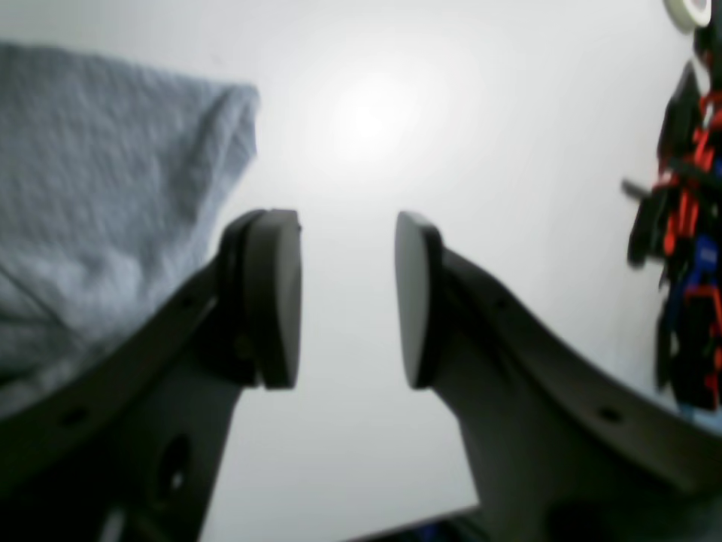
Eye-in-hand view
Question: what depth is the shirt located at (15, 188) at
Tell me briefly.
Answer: The shirt located at (15, 188) sits about 15.4 cm away.

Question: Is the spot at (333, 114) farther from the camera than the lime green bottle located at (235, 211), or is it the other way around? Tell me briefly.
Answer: I'd need a view that shows the lime green bottle, and this one doesn't.

